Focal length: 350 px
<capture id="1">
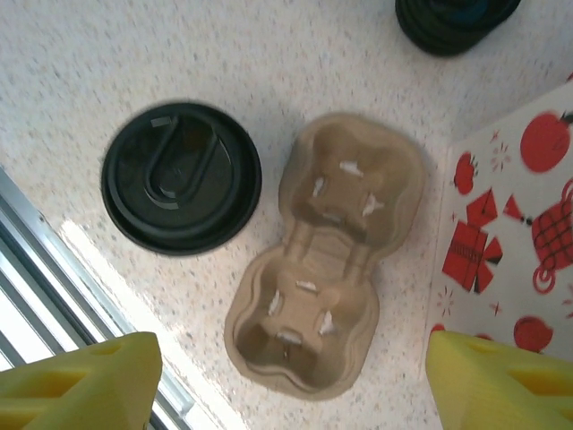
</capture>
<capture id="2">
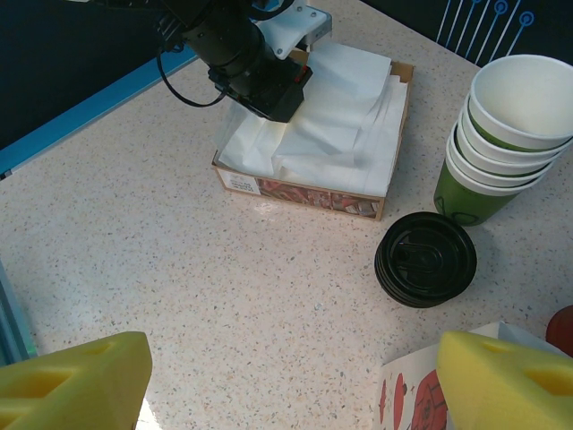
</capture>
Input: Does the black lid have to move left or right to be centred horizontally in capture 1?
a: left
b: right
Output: b
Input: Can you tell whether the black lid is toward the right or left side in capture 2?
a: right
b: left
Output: a
